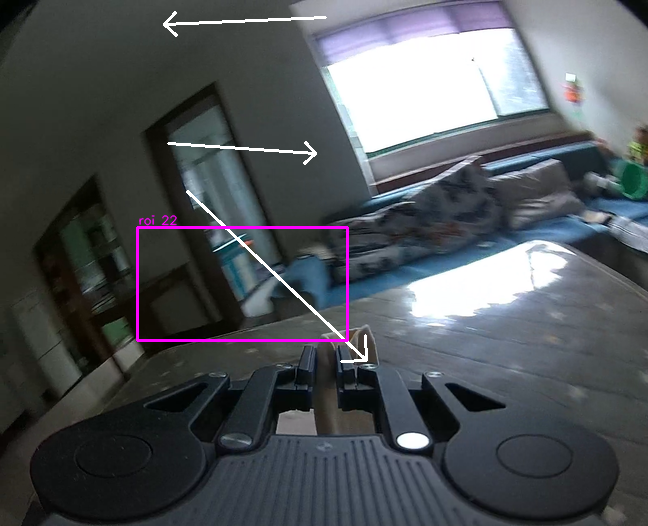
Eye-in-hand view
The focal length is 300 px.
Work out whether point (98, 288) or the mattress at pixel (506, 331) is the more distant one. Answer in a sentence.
Between point (98, 288) and the mattress at pixel (506, 331), the more distant from the lens is point (98, 288).

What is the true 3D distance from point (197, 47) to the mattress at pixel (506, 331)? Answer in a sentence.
The 3D distance between point (197, 47) and the mattress at pixel (506, 331) comes to 9.1 ft.

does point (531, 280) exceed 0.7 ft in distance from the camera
yes

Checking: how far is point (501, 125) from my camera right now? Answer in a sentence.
Point (501, 125) appears at a camera distance of 6.8 ft.

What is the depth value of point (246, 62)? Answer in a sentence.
Point (246, 62) appears at a camera distance of 5.9 ft.

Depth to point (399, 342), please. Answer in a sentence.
The camera sees point (399, 342) at a depth of 1.5 ft.

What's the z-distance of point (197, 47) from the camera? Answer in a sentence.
Judging by eye, point (197, 47) is 5.8 ft from the camera.

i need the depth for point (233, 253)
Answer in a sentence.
Point (233, 253) lies at roughly 11.1 ft from the camera.

